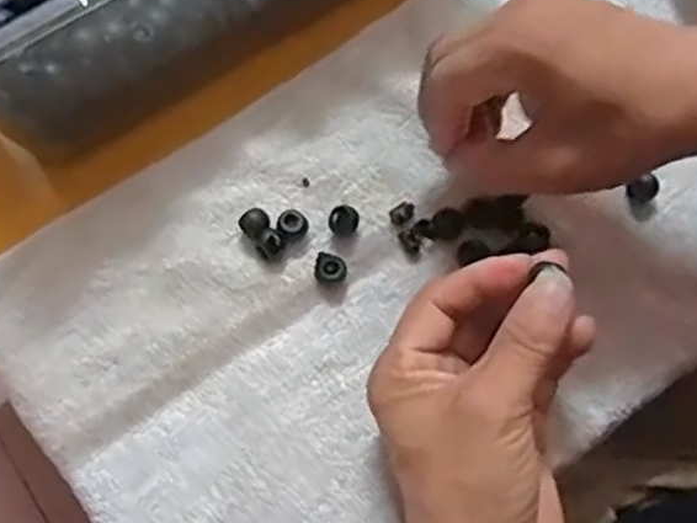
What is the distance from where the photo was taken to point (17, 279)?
380mm

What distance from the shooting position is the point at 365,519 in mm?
363

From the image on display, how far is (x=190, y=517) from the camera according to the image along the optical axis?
0.36 m

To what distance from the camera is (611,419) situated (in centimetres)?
38.5

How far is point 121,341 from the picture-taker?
379 millimetres

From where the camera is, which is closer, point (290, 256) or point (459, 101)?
point (459, 101)

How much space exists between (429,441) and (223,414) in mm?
111

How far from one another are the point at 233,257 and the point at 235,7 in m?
0.12

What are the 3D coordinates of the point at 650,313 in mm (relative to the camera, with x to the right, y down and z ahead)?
(146, 25, 399)

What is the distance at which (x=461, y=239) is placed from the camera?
0.40m

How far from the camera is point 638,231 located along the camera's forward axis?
40.4 cm

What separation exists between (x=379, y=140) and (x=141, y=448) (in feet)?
0.63

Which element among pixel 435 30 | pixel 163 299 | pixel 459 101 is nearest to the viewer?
pixel 459 101

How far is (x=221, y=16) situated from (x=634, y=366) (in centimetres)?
25.9

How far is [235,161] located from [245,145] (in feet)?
0.03

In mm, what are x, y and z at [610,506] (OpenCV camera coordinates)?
(135, 127, 428)

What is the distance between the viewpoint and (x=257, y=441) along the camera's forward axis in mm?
370

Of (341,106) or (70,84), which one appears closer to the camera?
(70,84)

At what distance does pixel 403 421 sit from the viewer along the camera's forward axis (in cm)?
32.1

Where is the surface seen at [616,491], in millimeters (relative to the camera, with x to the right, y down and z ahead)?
(141, 122, 438)

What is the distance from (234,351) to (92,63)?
5.82 inches

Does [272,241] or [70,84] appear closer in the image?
[70,84]

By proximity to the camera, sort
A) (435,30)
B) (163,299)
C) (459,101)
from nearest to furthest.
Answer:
1. (459,101)
2. (163,299)
3. (435,30)
